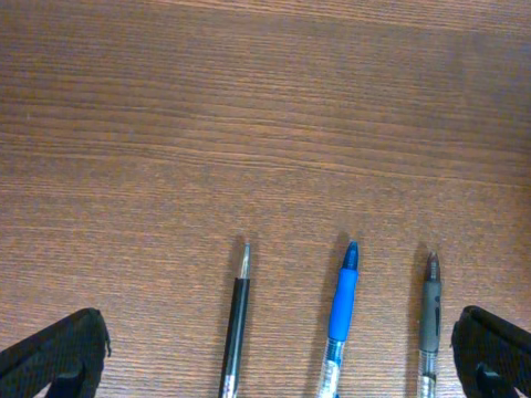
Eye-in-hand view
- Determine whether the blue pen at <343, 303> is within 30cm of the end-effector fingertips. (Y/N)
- Y.
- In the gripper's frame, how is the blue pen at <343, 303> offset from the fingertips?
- 3.4cm right, 7.3cm down and 9.0cm forward.
